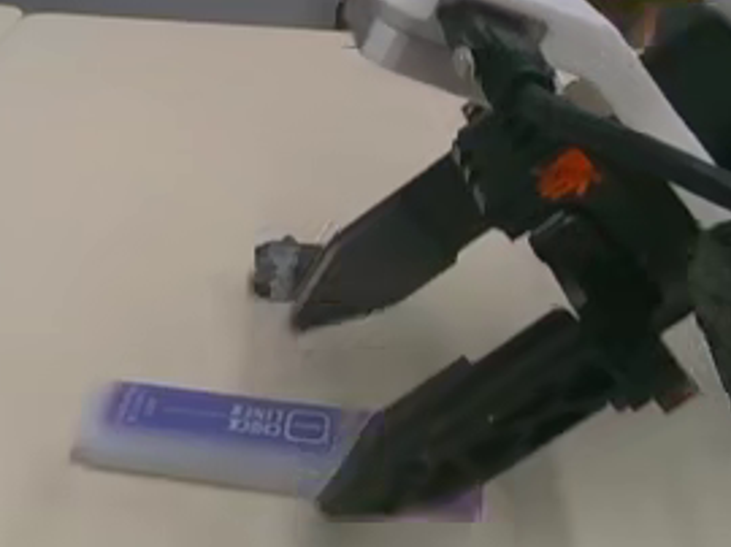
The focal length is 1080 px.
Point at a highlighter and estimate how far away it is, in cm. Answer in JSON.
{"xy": [201, 423], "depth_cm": 30.6}
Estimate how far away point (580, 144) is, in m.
0.196
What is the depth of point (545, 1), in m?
0.214
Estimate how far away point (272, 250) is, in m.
0.371
